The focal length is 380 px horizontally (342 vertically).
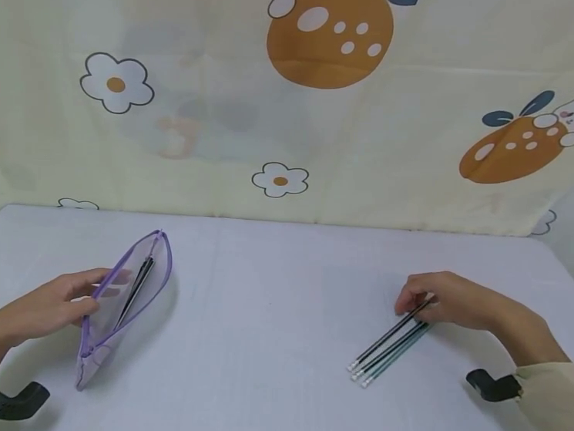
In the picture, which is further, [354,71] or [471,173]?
[471,173]

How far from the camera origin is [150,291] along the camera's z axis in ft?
1.685

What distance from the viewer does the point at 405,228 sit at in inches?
29.50

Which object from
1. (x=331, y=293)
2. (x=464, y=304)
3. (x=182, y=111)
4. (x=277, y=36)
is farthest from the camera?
(x=331, y=293)

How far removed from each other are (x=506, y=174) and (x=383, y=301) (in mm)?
280

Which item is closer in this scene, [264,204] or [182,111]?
[182,111]

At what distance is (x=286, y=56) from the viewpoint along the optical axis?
432 millimetres

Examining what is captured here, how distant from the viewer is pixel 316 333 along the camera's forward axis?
56.4 centimetres

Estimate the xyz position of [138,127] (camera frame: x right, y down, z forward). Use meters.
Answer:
(-0.204, -0.135, 0.492)

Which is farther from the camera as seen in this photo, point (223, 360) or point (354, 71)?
point (223, 360)

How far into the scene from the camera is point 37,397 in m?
0.366

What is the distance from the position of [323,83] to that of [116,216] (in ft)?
1.436

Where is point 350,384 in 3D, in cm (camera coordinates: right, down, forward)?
(7.7, 23.9, 51.9)

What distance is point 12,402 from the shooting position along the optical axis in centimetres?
34.5

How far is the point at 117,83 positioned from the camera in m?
0.430

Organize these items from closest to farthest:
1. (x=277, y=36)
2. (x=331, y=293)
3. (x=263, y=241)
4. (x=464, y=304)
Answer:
(x=277, y=36) < (x=464, y=304) < (x=331, y=293) < (x=263, y=241)

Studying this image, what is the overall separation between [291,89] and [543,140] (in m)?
0.359

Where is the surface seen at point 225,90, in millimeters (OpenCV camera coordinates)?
(-77, -175, 465)

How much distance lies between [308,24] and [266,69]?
0.069 meters

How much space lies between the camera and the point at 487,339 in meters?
0.614

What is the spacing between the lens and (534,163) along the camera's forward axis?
61.7 cm

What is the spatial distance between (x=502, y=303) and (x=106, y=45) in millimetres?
574

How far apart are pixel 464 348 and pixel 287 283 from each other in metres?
0.259
